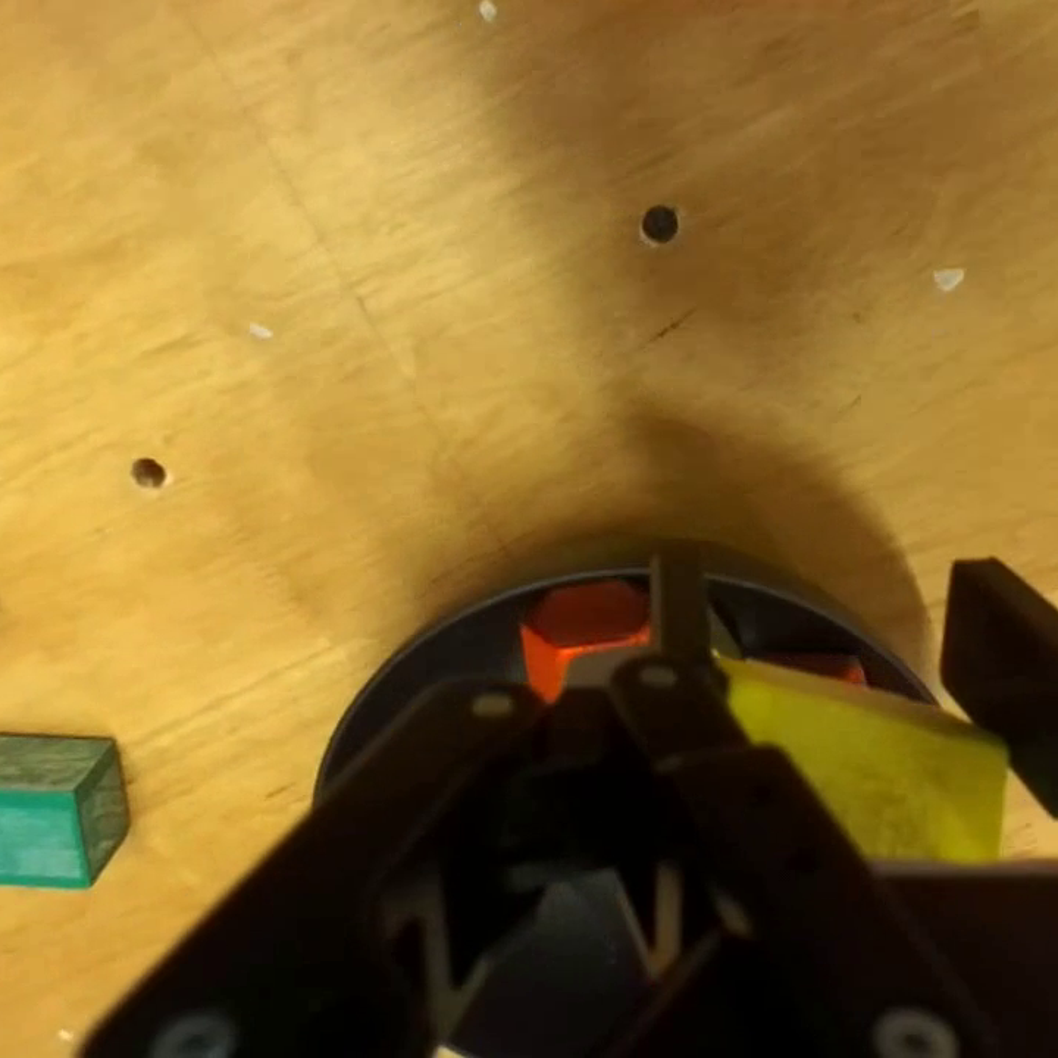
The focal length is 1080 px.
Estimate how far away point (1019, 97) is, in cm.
26.3
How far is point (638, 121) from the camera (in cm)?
26.6
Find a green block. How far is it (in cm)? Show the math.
Position in the image: (33, 795)
Edge pixels: (34, 735), (34, 886)
Apparent span = 886 - 735 = 151 px
Actual span: about 4.6 cm
Distance = focal length * actual span / apparent span = 1080 * 4.6 / 151 = 32.9 cm
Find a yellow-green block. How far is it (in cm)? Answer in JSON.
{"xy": [907, 769], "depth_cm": 14.8}
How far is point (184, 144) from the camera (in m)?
0.269
